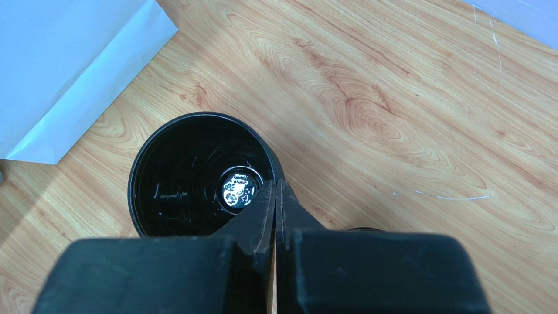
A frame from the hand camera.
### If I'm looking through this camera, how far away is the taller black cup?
Around 20.6 centimeters

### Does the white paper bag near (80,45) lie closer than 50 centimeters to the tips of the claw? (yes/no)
Yes

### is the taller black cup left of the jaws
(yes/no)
Yes

